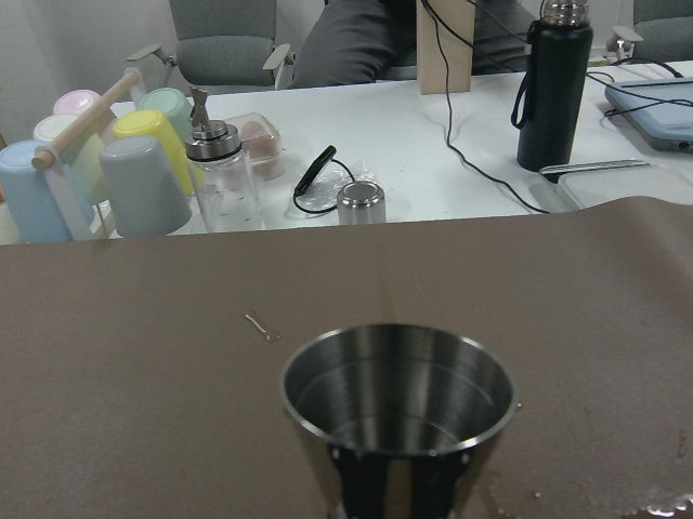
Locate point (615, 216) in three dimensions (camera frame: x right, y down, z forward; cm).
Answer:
(21.7, -3.7, 40.7)

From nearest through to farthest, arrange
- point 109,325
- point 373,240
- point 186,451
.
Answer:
point 186,451 → point 109,325 → point 373,240

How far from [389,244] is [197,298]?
154mm

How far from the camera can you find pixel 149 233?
0.485m

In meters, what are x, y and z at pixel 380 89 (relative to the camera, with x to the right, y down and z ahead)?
(0.067, -0.346, 1.005)

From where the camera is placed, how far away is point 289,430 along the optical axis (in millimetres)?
276

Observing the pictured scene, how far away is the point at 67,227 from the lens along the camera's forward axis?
484 mm

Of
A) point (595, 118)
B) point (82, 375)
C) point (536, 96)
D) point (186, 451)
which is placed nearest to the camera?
point (186, 451)

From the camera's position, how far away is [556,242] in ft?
1.282

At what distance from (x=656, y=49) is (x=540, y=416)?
1895 millimetres

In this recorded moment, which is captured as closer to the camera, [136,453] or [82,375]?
[136,453]

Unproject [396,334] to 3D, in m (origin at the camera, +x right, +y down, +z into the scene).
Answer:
(0.021, 0.030, 0.209)

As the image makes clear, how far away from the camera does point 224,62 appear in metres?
1.933

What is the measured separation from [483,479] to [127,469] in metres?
0.183

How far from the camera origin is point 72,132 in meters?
0.472

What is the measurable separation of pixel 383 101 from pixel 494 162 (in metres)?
0.315

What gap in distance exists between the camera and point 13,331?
0.357 metres

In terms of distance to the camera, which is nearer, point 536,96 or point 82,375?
point 82,375

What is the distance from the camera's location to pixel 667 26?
1699 millimetres

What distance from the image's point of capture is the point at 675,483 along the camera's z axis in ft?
0.776

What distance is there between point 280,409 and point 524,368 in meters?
0.145

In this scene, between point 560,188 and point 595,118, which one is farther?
point 595,118

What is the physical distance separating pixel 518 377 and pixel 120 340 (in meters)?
0.258
